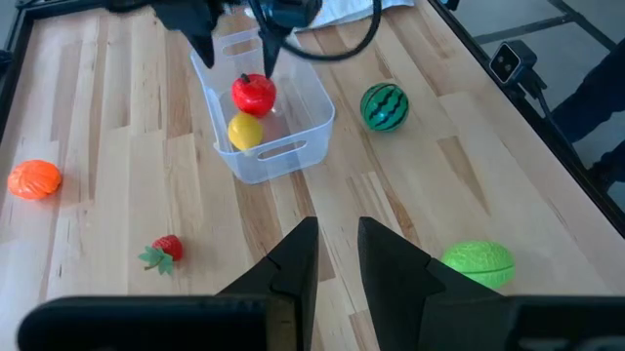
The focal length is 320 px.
Using the usual image convention with the origin at the top-left corner, which has a greater row index: the strawberry located at x=161, y=253 or the red pepper located at x=252, y=87?
the strawberry
Which direction, right or left, do you sweep the striped green watermelon to get it closer to the gripper, as the camera sees it?
left
Would you be wrong to say the strawberry located at x=161, y=253 is in neither the centre nor the right of the picture?
no
If this picture were projected onto a translucent screen, which side would the strawberry located at x=161, y=253 be on for someone watching from behind it: left or right?
right
Leave the leftmost of the two items and take the other. Which one gets taken, the striped green watermelon or the yellow lemon?
the striped green watermelon
I want to add a text label beside the yellow lemon on its side facing the gripper. Should it go to the right or left of the yellow lemon?
right
